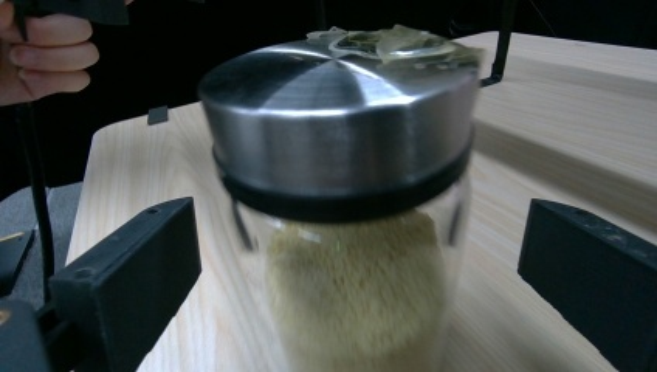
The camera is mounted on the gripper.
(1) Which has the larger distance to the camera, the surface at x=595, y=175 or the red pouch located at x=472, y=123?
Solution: I can't find the red pouch in this picture.
